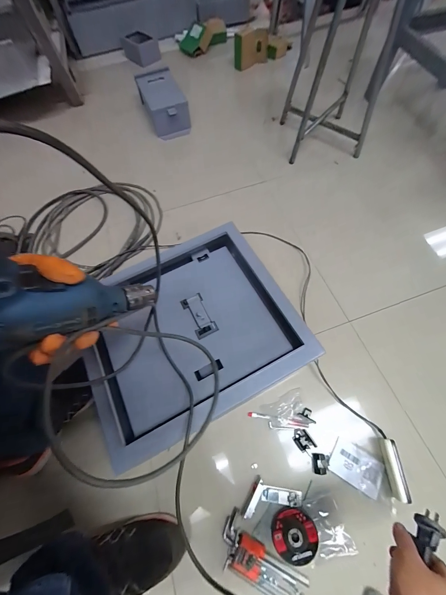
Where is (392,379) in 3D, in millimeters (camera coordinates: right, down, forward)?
(424, 205, 620)

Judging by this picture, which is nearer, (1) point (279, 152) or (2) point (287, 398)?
(2) point (287, 398)

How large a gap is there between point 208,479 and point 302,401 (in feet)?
0.948

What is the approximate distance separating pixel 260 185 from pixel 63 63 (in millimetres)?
1011

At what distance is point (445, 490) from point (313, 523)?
0.920 ft

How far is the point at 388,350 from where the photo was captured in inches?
25.59

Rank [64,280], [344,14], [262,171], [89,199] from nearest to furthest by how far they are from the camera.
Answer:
[64,280] < [89,199] < [262,171] < [344,14]

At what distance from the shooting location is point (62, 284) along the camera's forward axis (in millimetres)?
256

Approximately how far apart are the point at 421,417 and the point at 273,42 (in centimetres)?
192.8

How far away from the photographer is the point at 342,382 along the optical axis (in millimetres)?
630

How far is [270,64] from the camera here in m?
1.399

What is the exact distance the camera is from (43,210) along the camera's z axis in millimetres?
927

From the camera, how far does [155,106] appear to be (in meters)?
1.045

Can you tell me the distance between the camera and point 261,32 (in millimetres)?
1391

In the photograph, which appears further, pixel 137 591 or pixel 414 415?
pixel 414 415

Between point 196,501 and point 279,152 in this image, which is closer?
point 196,501

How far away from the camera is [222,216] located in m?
0.944

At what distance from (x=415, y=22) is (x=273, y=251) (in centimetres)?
106.9

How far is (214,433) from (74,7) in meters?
2.247

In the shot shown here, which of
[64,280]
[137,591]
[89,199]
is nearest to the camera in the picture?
[64,280]

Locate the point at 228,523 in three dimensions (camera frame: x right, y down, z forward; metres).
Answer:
(0.012, 0.465, 0.511)

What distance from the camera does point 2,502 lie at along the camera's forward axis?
0.512 m

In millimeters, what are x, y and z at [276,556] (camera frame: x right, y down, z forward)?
(105, 508, 486)
